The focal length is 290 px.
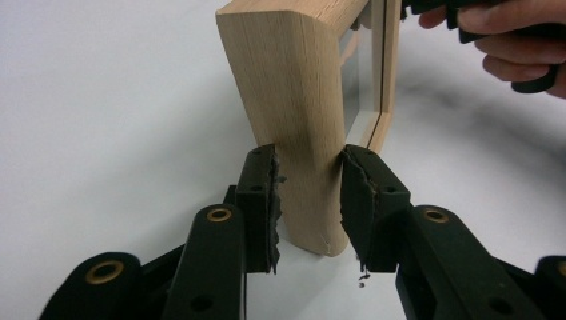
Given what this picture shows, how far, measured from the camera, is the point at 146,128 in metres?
0.186

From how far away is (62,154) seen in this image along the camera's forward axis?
0.166m

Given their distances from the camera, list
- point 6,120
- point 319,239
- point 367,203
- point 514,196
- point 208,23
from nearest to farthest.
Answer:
point 367,203
point 319,239
point 6,120
point 514,196
point 208,23

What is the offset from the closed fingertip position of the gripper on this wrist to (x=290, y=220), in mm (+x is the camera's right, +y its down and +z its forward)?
(-6, 21, 24)

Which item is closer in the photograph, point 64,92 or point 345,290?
point 345,290

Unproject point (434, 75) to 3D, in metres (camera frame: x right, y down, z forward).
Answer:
(0.146, -0.082, 0.277)

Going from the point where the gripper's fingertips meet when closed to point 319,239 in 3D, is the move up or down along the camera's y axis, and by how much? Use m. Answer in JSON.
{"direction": "down", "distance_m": 0.030}

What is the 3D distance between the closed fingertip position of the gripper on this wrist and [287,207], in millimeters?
22

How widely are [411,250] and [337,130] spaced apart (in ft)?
0.133

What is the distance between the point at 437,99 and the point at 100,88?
10.59 inches

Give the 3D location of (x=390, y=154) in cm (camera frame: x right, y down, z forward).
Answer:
(7.7, -0.5, 20.9)

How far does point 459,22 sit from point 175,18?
8.94 inches

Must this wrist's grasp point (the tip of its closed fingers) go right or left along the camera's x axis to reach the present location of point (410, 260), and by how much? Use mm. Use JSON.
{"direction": "right", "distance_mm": 22}

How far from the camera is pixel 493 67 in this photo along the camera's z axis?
0.199 metres

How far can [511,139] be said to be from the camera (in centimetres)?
24.1

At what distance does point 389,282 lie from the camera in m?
0.155

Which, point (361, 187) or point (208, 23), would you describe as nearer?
point (361, 187)

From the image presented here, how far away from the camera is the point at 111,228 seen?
14.7cm

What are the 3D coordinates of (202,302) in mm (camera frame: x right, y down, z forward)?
(-14, 24, 50)

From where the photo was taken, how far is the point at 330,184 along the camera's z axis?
4.00 inches

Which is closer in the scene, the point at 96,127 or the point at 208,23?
the point at 96,127

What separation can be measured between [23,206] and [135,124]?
72 mm

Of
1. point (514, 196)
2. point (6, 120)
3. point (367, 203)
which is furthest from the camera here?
point (514, 196)

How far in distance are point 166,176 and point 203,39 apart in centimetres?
14.0

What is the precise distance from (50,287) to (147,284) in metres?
0.102

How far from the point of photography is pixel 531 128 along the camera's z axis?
0.833ft

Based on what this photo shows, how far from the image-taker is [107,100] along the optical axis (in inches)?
7.65
